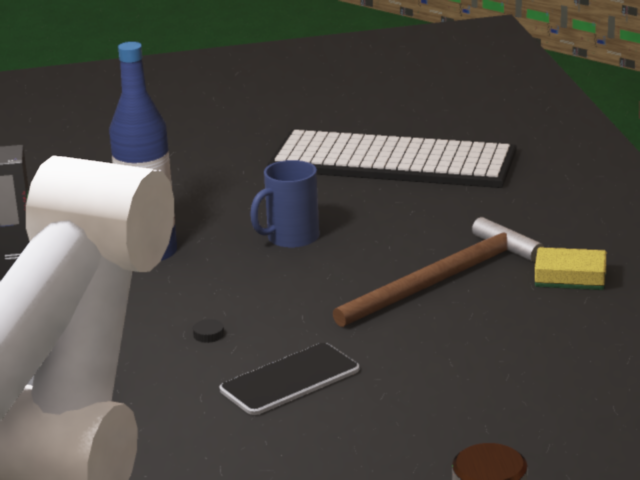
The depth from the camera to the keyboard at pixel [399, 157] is 2.55 metres.
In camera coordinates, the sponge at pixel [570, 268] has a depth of 2.19 metres.
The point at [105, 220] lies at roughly 1.63 metres from the camera.
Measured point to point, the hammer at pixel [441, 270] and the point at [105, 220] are 0.70 metres apart.
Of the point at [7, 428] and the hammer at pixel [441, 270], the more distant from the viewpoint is the hammer at pixel [441, 270].
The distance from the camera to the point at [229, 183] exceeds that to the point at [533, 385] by 0.53 metres.
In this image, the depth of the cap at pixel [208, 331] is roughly 2.12 metres.
